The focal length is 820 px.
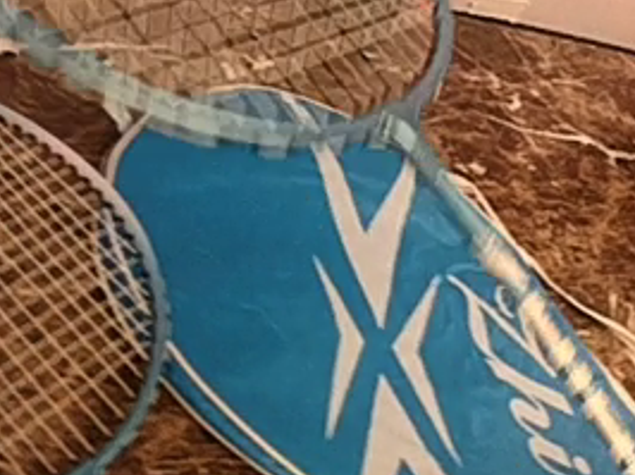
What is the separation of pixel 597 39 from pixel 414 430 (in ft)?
1.97

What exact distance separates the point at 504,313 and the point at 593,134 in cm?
27.9

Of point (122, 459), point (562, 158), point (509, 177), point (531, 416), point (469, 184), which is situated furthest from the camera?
point (562, 158)

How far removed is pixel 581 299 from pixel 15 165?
1.158 feet

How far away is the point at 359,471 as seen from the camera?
13.52 inches

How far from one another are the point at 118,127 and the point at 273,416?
181 mm

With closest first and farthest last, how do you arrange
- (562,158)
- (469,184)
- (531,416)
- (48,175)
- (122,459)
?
1. (122,459)
2. (48,175)
3. (531,416)
4. (469,184)
5. (562,158)

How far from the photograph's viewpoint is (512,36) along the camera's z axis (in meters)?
0.70

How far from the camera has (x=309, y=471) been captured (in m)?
0.33

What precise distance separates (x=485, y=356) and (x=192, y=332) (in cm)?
16.0

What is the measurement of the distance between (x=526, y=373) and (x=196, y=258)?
18.7 centimetres

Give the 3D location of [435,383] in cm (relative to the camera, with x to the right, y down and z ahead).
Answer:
(5.9, 7.1, 39.9)

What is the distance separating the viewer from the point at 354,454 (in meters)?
0.35

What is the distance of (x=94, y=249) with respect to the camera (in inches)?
14.32

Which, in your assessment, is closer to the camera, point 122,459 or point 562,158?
point 122,459

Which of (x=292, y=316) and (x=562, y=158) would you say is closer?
(x=292, y=316)

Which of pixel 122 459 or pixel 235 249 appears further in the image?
pixel 235 249

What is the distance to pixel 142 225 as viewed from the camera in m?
0.38

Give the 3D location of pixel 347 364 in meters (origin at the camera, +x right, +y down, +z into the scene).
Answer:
(0.014, 0.059, 0.382)

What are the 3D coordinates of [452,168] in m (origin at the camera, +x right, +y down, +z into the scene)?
(0.089, -0.045, 0.536)

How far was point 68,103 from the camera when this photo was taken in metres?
0.43

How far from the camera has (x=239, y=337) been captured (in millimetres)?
364

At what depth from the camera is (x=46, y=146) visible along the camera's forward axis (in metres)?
0.39
